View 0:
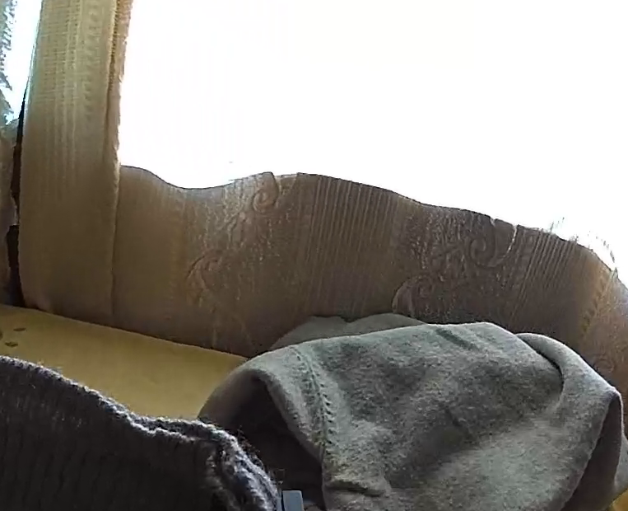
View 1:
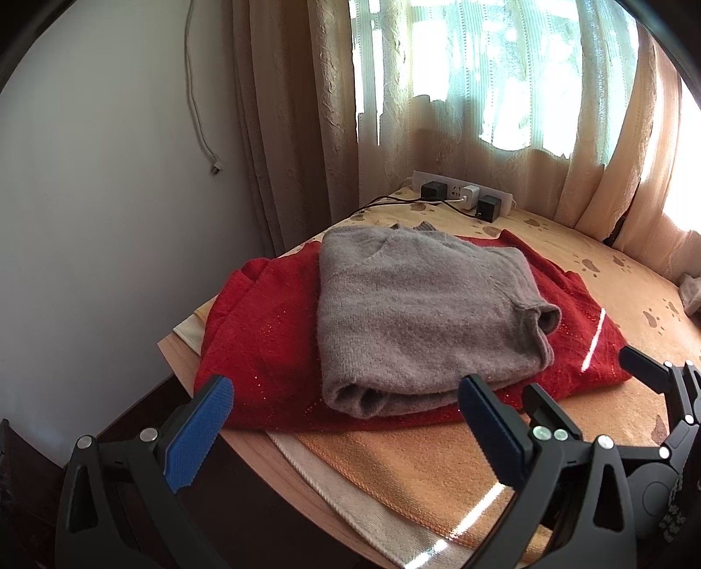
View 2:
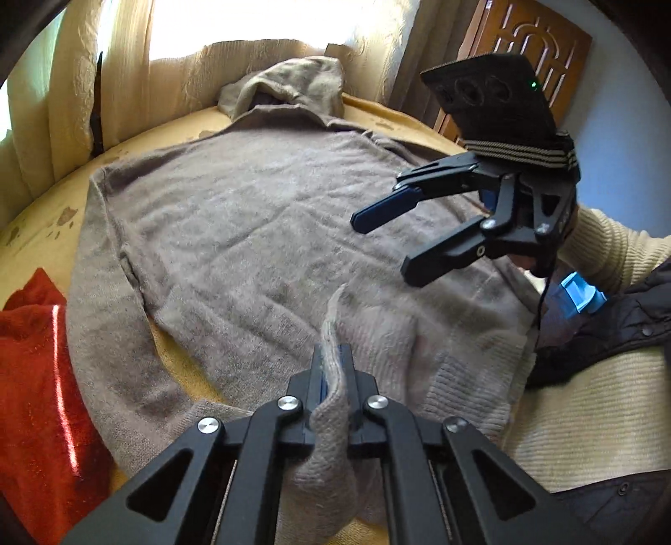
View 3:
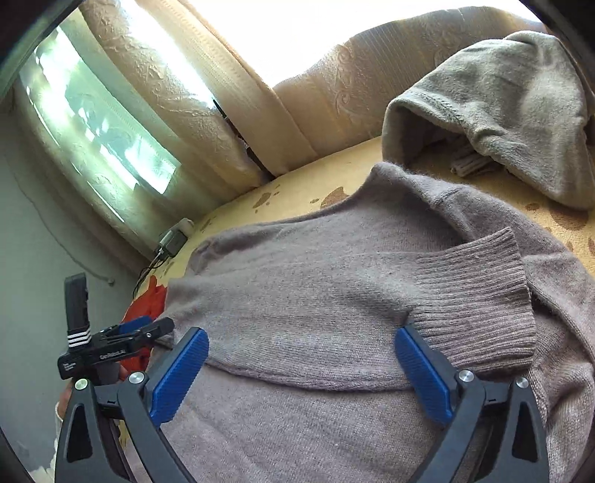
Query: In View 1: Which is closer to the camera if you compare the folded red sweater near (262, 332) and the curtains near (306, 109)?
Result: The folded red sweater
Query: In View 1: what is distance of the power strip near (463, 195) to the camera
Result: 47.8 centimeters
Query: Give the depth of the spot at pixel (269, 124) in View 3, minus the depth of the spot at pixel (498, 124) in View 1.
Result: -8.7 centimeters
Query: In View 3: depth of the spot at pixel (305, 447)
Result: 9.5 centimeters
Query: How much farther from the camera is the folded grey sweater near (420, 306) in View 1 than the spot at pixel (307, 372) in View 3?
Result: 5.7 centimeters
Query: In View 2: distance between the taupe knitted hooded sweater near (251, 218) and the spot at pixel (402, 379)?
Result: 18.9 centimeters
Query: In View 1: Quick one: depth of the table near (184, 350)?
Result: 26.4 centimeters
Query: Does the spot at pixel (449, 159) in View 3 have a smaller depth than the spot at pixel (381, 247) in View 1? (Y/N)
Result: Y
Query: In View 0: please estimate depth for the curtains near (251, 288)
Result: 42.1 centimeters
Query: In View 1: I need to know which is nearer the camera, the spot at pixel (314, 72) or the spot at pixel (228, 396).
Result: The spot at pixel (228, 396)
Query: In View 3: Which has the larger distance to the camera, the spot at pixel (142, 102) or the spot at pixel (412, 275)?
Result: The spot at pixel (142, 102)
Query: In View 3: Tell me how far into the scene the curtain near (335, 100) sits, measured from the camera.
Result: 27.1 centimeters
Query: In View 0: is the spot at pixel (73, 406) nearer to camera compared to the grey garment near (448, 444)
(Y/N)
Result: Y
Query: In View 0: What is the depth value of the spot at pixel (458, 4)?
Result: 32.9 centimeters
